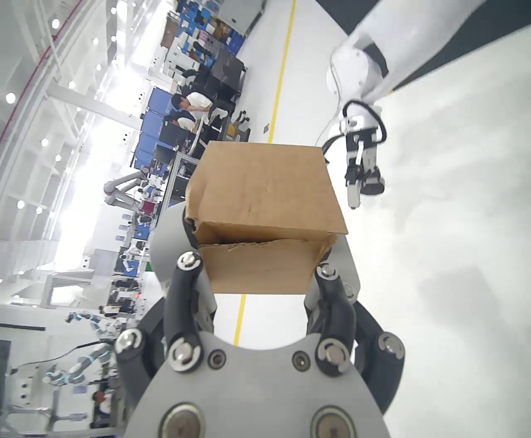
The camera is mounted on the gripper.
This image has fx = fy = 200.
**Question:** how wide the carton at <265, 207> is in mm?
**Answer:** It measures about 80mm.

